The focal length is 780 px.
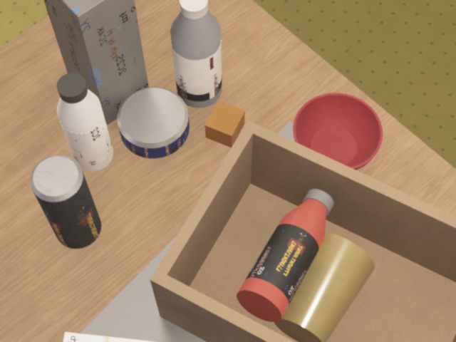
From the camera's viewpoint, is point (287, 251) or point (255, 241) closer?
point (287, 251)

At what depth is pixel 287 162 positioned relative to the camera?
827 mm

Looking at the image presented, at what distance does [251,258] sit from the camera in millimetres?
874

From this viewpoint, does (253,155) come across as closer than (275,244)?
No

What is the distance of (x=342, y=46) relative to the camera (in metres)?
2.113

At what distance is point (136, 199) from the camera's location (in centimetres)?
91.4

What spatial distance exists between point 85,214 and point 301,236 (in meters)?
0.231

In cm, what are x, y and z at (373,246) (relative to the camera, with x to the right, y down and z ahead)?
(16.4, 8.5, 88.1)

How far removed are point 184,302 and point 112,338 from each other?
0.262ft

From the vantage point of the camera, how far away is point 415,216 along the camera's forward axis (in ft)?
2.580

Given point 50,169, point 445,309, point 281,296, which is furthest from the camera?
point 445,309

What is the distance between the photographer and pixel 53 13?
0.840m

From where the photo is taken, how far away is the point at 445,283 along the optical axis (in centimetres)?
86.0

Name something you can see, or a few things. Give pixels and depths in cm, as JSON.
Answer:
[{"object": "bottle", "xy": [197, 54], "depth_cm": 87.1}, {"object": "can", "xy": [153, 122], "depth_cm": 92.1}]

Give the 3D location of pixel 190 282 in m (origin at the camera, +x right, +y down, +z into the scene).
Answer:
(-0.041, 0.122, 0.855)

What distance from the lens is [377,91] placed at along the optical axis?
6.715ft

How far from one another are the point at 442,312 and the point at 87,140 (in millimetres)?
432

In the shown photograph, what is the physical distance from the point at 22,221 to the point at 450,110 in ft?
4.594
